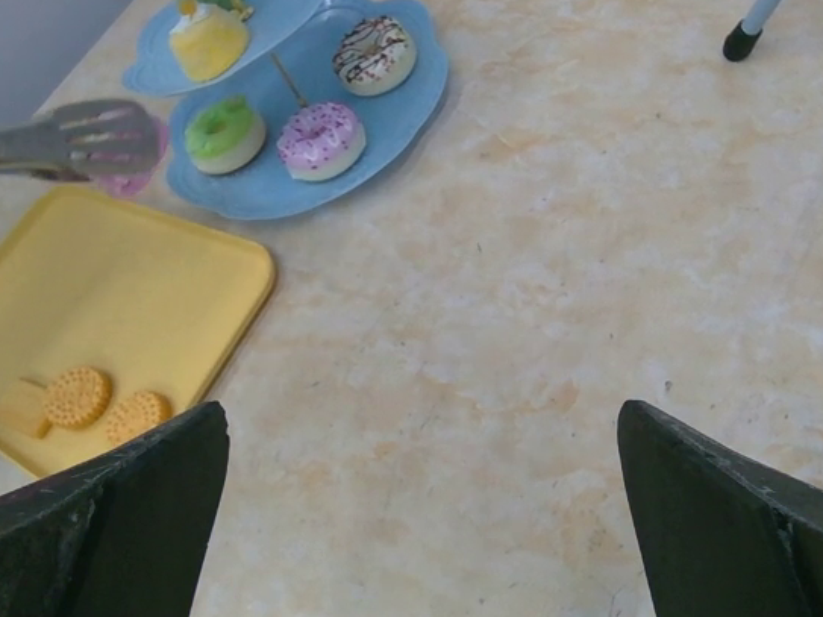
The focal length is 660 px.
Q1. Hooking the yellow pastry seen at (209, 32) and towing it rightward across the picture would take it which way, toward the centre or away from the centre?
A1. toward the centre

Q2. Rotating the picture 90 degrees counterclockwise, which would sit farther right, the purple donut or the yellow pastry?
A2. the purple donut

